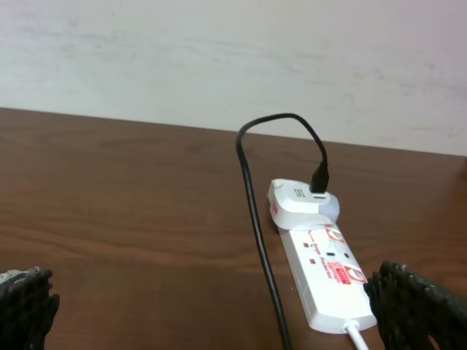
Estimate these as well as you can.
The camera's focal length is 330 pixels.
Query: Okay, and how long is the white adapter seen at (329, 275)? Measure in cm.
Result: 15.7 centimeters
